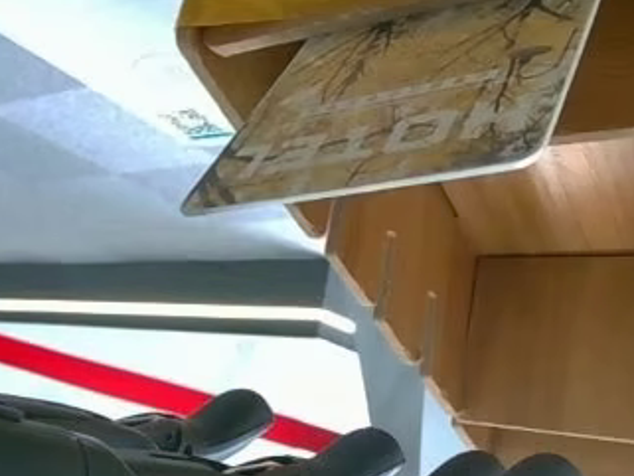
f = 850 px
Measure the straight-line distance from point [368, 76] to the room key at [403, 93]. No need to be exact. -> 1 cm.
Distance between point [396, 318] and point [441, 368] please
No need to be exact. -> 3 cm.
Where along the depth axis is point [463, 18], counting from the camera? No need to be exact. -> 13 cm.
